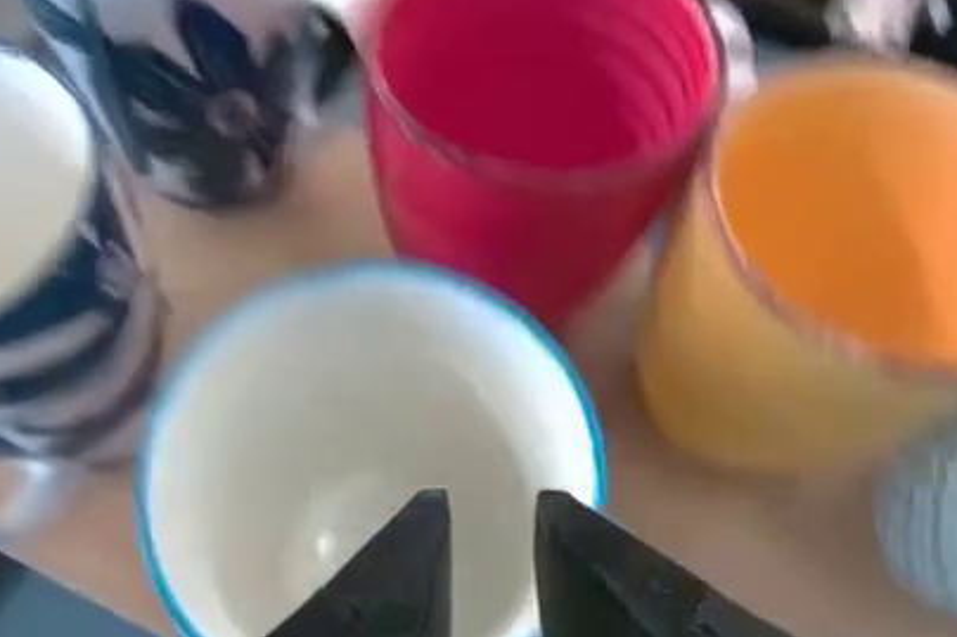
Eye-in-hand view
> If I draw an arrow from the gripper to the orange mug at 880,275, does it point left or right?
right
> Measuring horizontal pixel position from the image's left edge, is the orange mug at 880,275 farther from that edge than the red mug at 541,110?
yes
